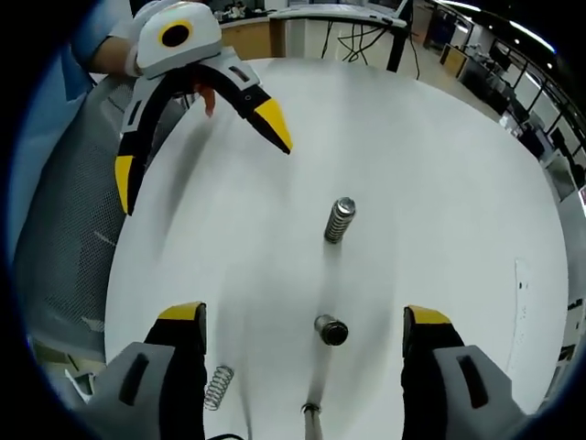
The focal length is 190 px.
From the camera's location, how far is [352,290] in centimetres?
15.2

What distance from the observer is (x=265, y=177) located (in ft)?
0.64

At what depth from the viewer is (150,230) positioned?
0.567 feet

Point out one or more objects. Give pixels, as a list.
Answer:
- loose spring (217,386)

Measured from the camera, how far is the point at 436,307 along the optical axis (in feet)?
0.46

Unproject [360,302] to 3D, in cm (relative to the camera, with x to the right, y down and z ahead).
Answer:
(4.9, 6.5, 14.7)

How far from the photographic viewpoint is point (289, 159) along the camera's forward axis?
0.20 meters

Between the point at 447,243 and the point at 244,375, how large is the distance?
235mm

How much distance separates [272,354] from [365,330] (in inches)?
3.12

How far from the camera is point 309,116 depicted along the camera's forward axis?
235 millimetres

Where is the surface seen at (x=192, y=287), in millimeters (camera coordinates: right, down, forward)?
(-99, 58, 151)

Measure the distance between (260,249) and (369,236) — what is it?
99 millimetres

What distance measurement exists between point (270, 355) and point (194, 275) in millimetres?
97

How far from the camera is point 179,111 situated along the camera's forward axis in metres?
0.26

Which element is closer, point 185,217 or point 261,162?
point 185,217

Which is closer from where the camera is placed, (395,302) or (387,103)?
(395,302)

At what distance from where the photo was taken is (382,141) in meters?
0.22

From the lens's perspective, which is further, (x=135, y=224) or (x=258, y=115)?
(x=135, y=224)
